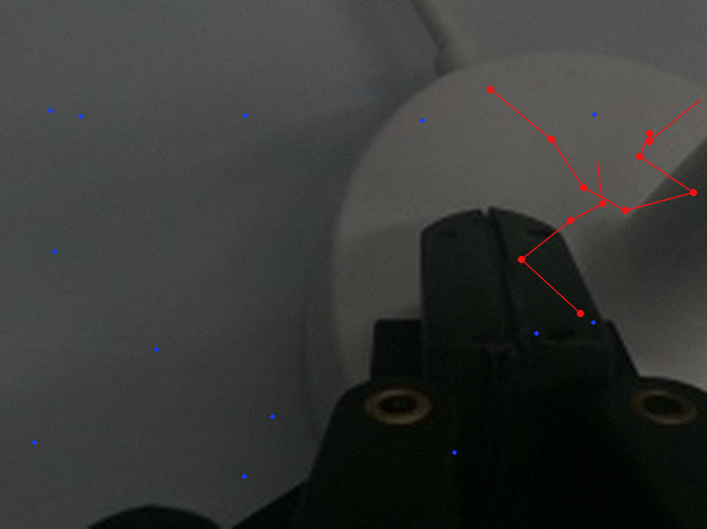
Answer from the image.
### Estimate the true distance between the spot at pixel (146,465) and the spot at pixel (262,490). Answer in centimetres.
1.9 cm

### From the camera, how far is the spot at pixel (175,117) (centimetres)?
15.6 cm

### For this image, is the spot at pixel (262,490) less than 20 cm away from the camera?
Yep

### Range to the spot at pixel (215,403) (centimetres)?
13.5 cm

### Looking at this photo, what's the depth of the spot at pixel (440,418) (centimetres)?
6.9 cm

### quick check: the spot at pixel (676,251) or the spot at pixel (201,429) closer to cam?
The spot at pixel (676,251)

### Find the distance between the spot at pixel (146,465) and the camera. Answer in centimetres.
12.9 cm

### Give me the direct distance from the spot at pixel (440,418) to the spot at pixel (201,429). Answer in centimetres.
7.2 cm

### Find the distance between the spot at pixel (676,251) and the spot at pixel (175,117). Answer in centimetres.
10.0 cm

